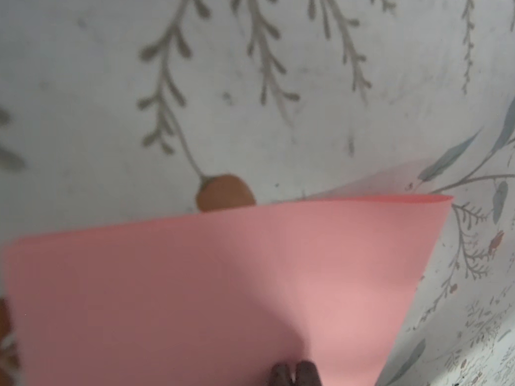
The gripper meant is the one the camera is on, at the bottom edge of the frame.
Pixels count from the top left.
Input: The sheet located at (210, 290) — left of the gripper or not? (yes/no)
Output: Yes.
